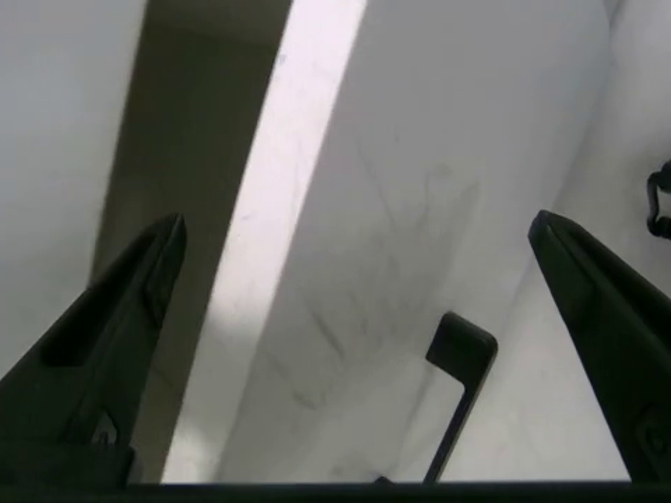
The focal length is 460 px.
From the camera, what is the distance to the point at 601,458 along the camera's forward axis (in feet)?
1.660

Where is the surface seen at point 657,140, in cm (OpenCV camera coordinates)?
(34.1, -11.8, 48.9)

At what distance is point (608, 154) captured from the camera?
0.515 meters

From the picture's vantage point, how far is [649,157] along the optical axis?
19.39 inches

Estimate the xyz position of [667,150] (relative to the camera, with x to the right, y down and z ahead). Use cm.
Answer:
(34.8, -10.6, 48.4)

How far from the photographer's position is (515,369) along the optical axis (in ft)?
1.840

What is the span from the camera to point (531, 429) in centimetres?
54.7

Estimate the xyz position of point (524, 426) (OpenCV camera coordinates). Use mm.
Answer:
(229, 213, 551)

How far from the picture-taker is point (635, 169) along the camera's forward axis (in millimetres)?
499

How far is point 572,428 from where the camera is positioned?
52.2cm

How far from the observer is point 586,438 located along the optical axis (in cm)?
51.3

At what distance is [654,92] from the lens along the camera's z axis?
1.619 ft
